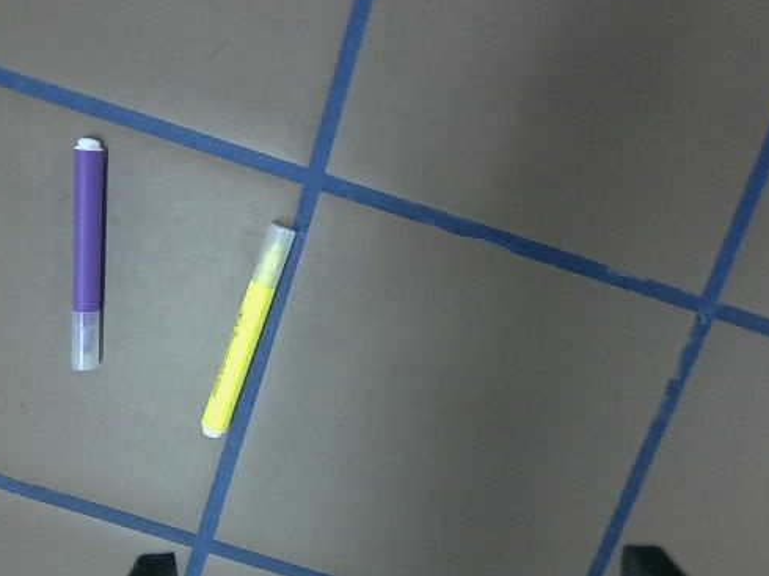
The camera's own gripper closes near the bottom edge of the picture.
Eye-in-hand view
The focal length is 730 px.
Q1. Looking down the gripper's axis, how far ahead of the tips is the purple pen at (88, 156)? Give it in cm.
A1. 25.5 cm

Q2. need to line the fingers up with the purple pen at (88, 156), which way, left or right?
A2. left

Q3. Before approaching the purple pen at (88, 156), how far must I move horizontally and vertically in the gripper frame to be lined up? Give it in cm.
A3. left by 15.2 cm, then up by 11.1 cm

